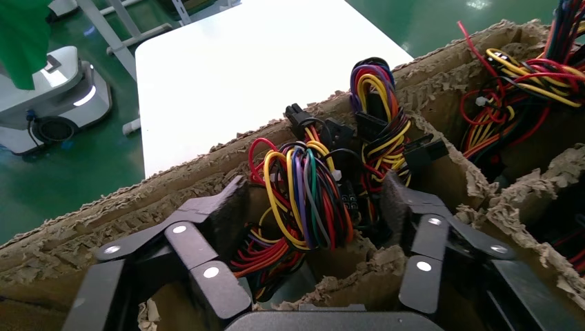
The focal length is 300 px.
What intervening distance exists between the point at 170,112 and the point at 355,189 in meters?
0.606

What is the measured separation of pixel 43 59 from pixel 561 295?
166.4 centimetres

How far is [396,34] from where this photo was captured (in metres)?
1.766

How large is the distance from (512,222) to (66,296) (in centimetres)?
27.4

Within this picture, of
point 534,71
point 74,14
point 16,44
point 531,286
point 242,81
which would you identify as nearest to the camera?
point 531,286

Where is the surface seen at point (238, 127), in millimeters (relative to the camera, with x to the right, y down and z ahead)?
(-113, -84, 605)

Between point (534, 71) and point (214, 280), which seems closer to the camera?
point (214, 280)

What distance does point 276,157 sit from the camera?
15.1 centimetres

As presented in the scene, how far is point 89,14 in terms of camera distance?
3.910 ft

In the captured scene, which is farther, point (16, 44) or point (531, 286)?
point (16, 44)

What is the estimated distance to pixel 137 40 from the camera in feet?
7.422

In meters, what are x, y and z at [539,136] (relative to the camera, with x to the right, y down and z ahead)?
(0.161, -0.021, 0.195)

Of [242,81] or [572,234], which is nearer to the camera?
[572,234]

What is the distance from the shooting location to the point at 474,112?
21.9cm

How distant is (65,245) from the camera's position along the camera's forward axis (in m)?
0.176

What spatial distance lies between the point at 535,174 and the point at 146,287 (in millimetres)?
201

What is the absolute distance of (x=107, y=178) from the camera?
4.961 ft

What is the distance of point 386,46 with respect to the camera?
2.128 ft

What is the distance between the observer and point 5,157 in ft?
5.938

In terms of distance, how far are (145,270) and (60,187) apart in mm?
1876

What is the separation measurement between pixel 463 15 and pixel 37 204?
254.6 centimetres

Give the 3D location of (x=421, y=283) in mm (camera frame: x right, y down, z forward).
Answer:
(34, 30, 79)

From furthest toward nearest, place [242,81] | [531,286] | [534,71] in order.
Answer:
[242,81] → [534,71] → [531,286]
